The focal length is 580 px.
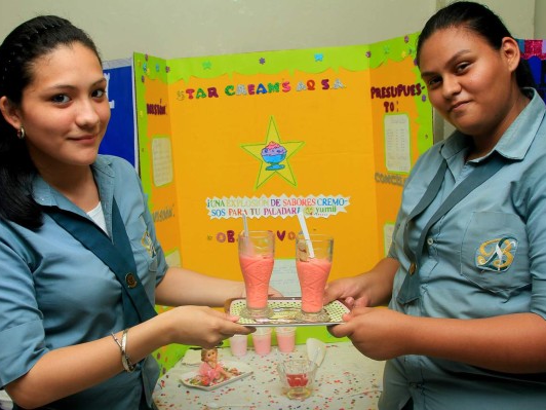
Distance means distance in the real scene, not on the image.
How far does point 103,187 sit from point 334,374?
1290 mm

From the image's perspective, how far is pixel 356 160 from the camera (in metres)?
2.58

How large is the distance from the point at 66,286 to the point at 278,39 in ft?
5.54

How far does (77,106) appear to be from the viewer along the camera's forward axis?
4.64 ft

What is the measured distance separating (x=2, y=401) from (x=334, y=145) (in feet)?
5.34

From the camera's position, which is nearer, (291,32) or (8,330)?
(8,330)

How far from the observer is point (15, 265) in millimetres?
1310

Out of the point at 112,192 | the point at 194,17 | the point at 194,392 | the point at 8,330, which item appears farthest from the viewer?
the point at 194,17

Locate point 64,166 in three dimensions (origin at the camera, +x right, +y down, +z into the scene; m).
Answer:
(-0.54, -0.10, 1.51)

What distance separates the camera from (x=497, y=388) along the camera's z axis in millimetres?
1407

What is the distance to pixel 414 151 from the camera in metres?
2.32

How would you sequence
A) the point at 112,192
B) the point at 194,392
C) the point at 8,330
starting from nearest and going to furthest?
the point at 8,330 < the point at 112,192 < the point at 194,392

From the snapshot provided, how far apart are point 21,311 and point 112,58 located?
68.3 inches

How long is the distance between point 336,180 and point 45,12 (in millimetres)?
1584

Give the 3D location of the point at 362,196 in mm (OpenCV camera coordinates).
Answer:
(398, -36, 2587)

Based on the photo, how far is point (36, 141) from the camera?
4.67 feet

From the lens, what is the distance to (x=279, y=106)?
257 centimetres

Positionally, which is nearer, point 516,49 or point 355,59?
point 516,49

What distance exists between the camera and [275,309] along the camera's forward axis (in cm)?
164

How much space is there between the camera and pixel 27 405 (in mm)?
1321

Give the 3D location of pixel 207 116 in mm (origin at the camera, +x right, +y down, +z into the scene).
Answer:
(-292, -395, 2609)

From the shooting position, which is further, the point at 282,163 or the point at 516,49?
the point at 282,163

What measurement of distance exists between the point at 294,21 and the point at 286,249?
1.04m
